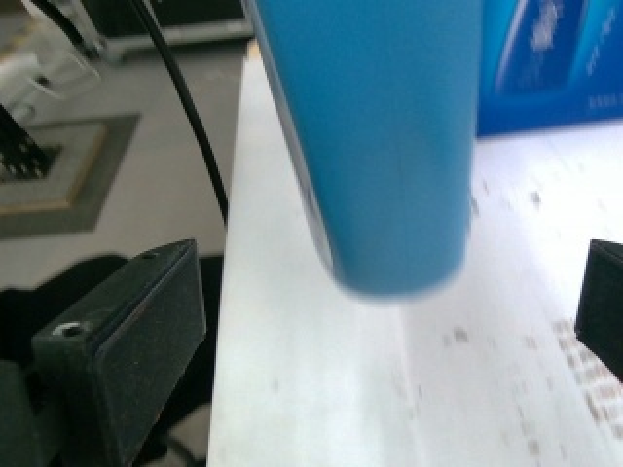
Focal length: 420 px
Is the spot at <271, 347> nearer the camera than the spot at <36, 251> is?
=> Yes.
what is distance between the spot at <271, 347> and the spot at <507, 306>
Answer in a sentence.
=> I'd say 0.162 m.
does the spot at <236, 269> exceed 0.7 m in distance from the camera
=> No.
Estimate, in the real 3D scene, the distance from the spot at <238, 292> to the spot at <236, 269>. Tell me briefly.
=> Roughly 0.022 m.
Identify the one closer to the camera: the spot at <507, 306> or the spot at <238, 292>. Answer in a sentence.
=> The spot at <507, 306> is closer.
